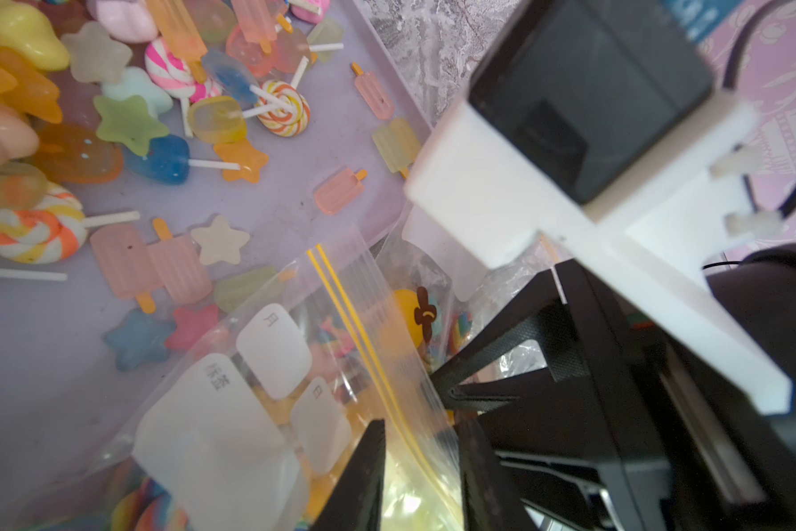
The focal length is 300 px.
Is the arm lined up on the ziploc bag at pixel (307,366), give or take 1.2 inches?
Answer:
No
gripper pushed 1 inch where it points... still short of the ziploc bag at pixel (307,366)?
Answer:
No
